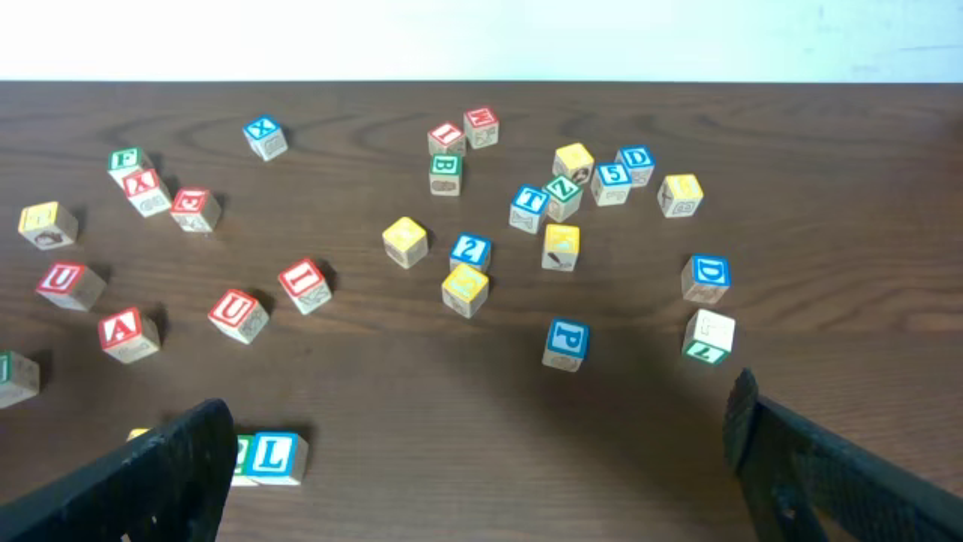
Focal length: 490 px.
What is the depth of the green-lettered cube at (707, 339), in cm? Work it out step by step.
True span: about 4.1 cm
Edges: (701, 360), (717, 313)
Span in pixels = sqrt((717 - 701)^2 + (360 - 313)^2) = 50 px
Depth = focal length * true span / span in pixels = 490 * 4.1 / 50 = 40.2 cm
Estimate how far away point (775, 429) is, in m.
0.084
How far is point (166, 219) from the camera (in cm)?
48.8
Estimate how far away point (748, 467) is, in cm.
9.1
